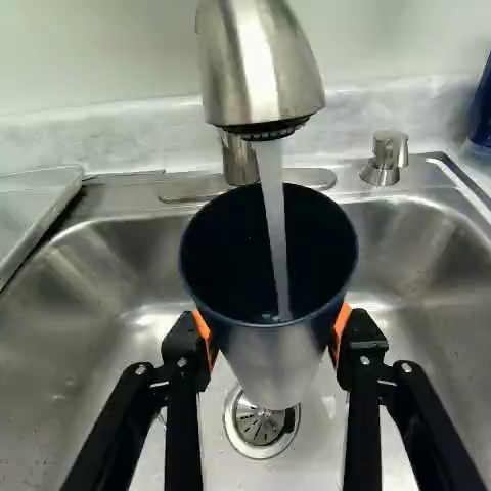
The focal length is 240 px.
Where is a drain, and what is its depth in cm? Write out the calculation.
Pixel: (258, 432)
Endpoints: (224, 415), (293, 437)
Size in pixels = √((293 − 224)² + (437 − 415)²) = 72 px
Real size ≈ 10.4 cm
Distance from the camera = focal length × real size ÷ size in pixels = 240 × 10.4 ÷ 72 = 34.7 cm
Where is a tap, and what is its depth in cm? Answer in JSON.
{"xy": [260, 77], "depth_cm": 9.0}
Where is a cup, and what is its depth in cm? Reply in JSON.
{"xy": [233, 224], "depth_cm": 14.3}
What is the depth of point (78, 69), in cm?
33.2
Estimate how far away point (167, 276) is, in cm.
41.2
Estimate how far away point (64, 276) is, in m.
0.324
